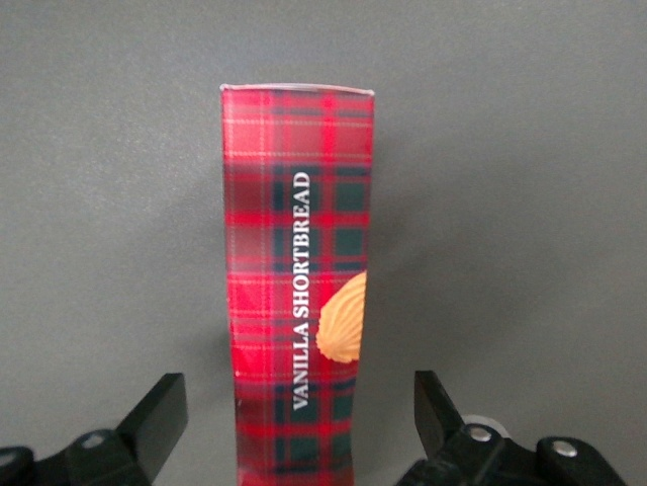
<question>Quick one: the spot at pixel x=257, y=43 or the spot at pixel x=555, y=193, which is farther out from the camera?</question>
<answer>The spot at pixel x=555, y=193</answer>
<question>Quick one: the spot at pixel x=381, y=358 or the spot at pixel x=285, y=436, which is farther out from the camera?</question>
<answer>The spot at pixel x=381, y=358</answer>
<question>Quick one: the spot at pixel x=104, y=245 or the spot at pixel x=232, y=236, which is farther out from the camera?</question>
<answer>The spot at pixel x=104, y=245</answer>
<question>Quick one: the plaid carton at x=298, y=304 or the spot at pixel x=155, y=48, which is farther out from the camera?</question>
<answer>The spot at pixel x=155, y=48</answer>
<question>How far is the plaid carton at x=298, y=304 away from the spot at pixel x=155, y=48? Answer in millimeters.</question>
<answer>150 millimeters</answer>
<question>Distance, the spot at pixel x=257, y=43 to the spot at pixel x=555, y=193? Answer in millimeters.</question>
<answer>178 millimeters</answer>
